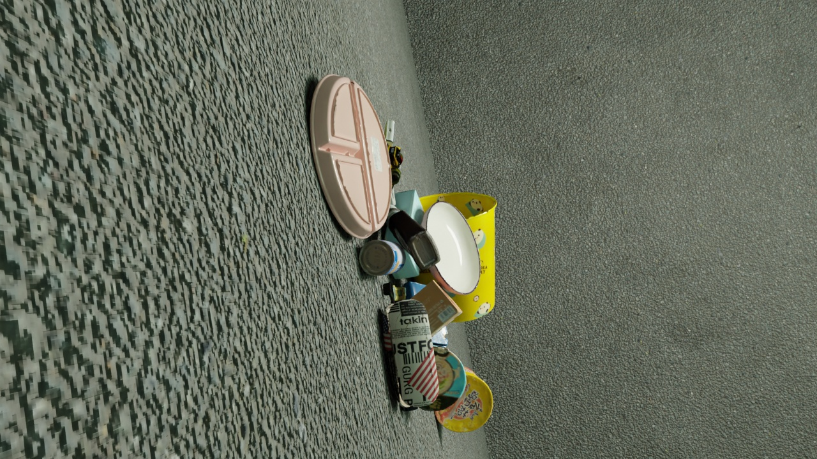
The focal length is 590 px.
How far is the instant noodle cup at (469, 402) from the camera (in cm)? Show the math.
Endpoints: (484, 381), (450, 430)
True span: about 14.0 cm
Apparent span = sqrt((484 - 450)^2 + (430 - 381)^2) = 60 px
Distance from the camera = focal length * true span / apparent span = 590 * 14.0 / 60 = 137.7 cm
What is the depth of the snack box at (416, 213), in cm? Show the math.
Endpoints: (404, 191), (401, 279)
True span: about 16.9 cm
Apparent span = sqrt((404 - 401)^2 + (279 - 191)^2) = 88 px
Distance from the camera = focal length * true span / apparent span = 590 * 16.9 / 88 = 113.3 cm
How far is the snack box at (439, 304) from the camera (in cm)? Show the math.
Endpoints: (420, 290), (448, 324)
True span: about 8.4 cm
Apparent span = sqrt((448 - 420)^2 + (324 - 290)^2) = 44 px
Distance from the camera = focal length * true span / apparent span = 590 * 8.4 / 44 = 112.6 cm
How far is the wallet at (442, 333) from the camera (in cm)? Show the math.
Endpoints: (411, 281), (442, 346)
True span: about 15.3 cm
Apparent span = sqrt((442 - 411)^2 + (346 - 281)^2) = 72 px
Distance from the camera = focal length * true span / apparent span = 590 * 15.3 / 72 = 125.4 cm
